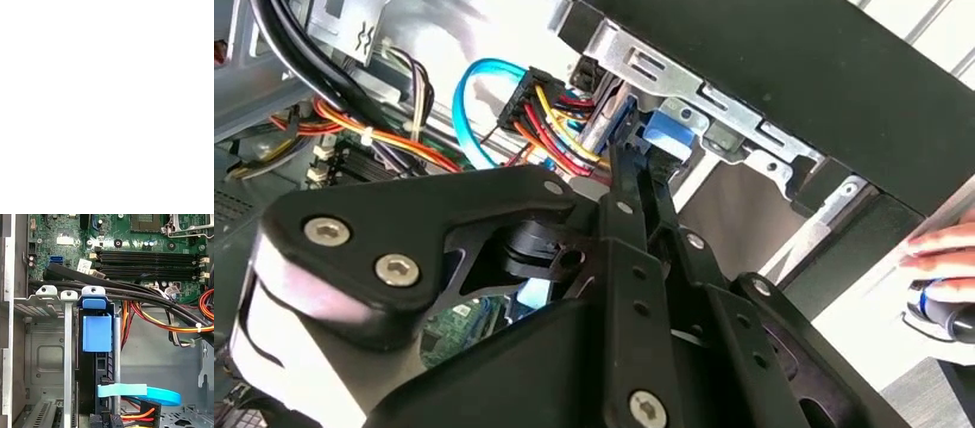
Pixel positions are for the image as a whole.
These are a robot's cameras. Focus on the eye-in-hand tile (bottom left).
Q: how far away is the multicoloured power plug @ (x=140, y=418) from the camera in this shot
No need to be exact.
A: about 175 mm
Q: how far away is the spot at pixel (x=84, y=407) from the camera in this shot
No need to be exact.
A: about 173 mm
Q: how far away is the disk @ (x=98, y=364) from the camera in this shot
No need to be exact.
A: about 177 mm
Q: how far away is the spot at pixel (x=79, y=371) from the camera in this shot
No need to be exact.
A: about 175 mm
